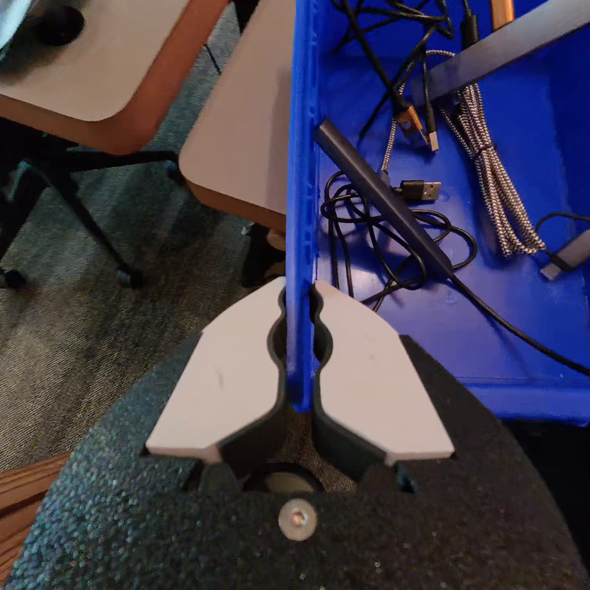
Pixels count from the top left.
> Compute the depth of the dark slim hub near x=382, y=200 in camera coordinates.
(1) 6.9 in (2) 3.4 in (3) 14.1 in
1
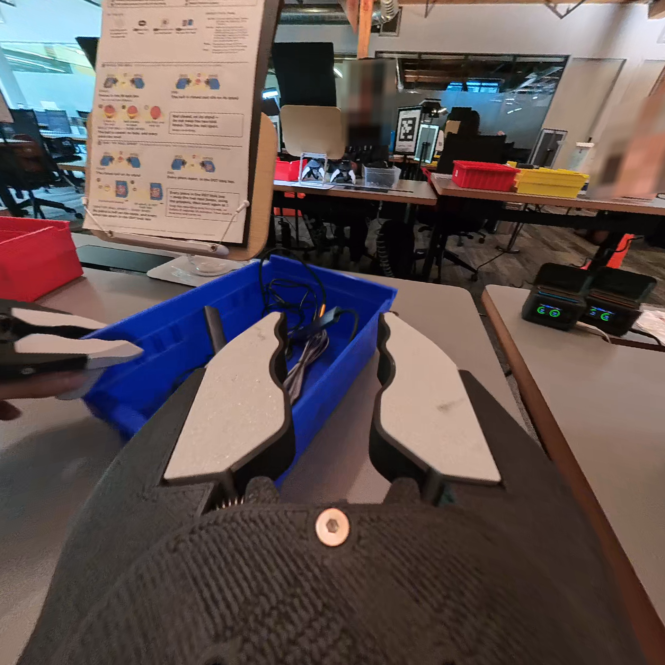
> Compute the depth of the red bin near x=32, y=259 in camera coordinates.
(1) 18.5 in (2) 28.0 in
1
